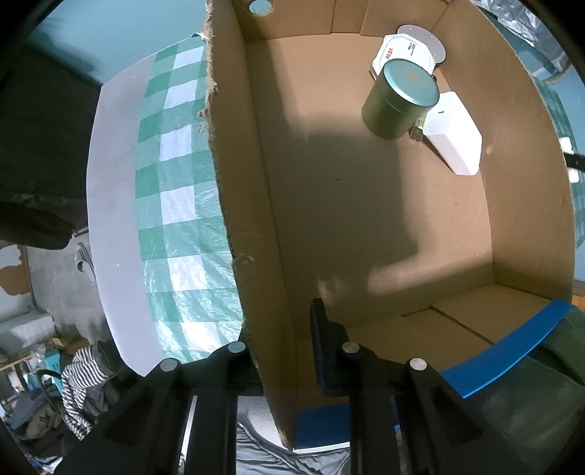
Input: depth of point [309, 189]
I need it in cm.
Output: About 17.0 centimeters.
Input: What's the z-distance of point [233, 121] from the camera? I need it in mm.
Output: It's 84 millimeters away.
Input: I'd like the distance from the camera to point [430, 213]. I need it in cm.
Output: Point [430, 213] sits about 16.8 centimeters away.
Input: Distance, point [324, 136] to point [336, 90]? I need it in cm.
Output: ~5.3 centimeters
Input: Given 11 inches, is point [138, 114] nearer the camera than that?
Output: yes
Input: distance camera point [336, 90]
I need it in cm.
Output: Close to 16.4 centimeters.
